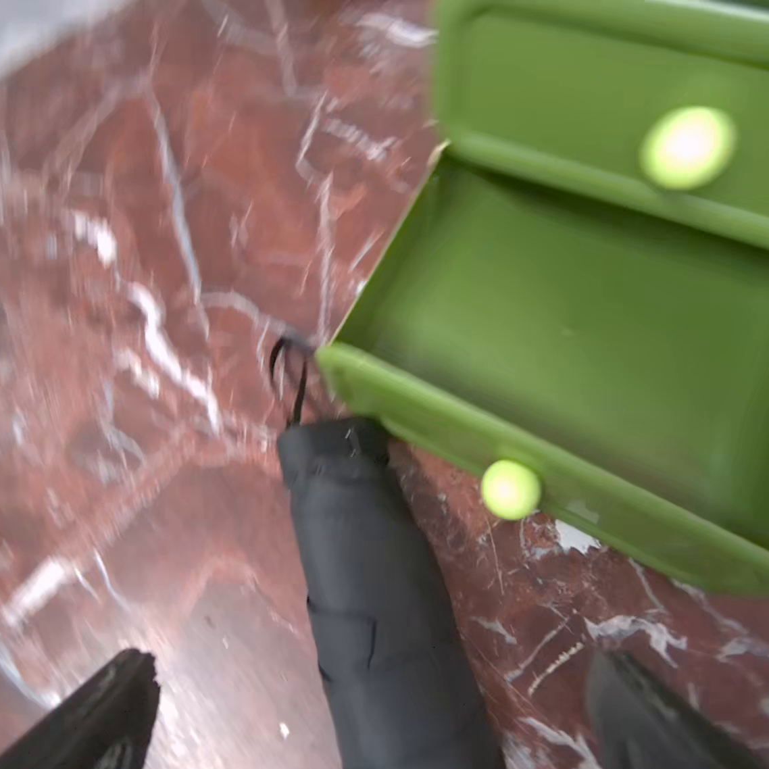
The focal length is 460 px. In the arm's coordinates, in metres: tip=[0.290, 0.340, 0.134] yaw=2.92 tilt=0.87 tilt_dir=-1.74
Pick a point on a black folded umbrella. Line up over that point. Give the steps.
Black folded umbrella: pixel (383, 632)
Where the gripper would land: (387, 647)
Error right in the image ~ -0.001 m
Error up in the image ~ 0.004 m
Image right, in the arm's axes = (cos(yaw), sin(yaw)) = (cos(2.92), sin(2.92)) = (-0.976, 0.220)
Image up, in the arm's axes = (-sin(yaw), cos(yaw)) = (-0.220, -0.976)
Move = error right * image right + error up * image up = -0.001 * (-0.976, 0.220) + 0.004 * (-0.220, -0.976) = (0.000, -0.004) m
New position = tip + move = (0.290, 0.340) + (0.000, -0.004) = (0.290, 0.336) m
Distance to move = sqrt(0.000**2 + (-0.004)**2) = 0.004 m
Lined up before the move (within 0.02 m)? 0.004 < 0.02, so yes
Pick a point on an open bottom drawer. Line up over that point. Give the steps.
Open bottom drawer: pixel (613, 365)
Where the gripper would land: (387, 647)
Error right in the image ~ 0.121 m
Error up in the image ~ 0.125 m
Image right, in the arm's axes = (cos(yaw), sin(yaw)) = (cos(2.92), sin(2.92)) = (-0.976, 0.220)
Image up, in the arm's axes = (-sin(yaw), cos(yaw)) = (-0.220, -0.976)
Move = error right * image right + error up * image up = 0.121 * (-0.976, 0.220) + 0.125 * (-0.220, -0.976) = (-0.146, -0.095) m
New position = tip + move = (0.290, 0.340) + (-0.146, -0.095) = (0.144, 0.245) m
Distance to move = sqrt((-0.146)**2 + (-0.095)**2) = 0.174 m
Lined up before the move (within 0.02 m)? 0.174 >= 0.02, so no
